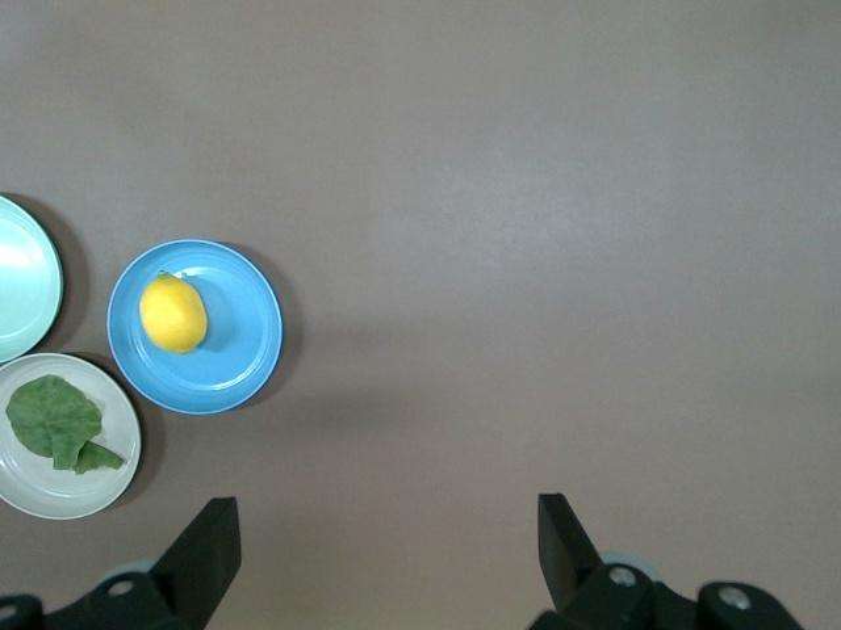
How far should you strafe to line up with the lemon at column 172, row 314? Tell me briefly.
Answer:
245 mm to the left to line up with the lemon at column 172, row 314.
The lemon at column 172, row 314: still ahead of the fingertips after they advance 700 mm in the direction they face?
Answer:
No
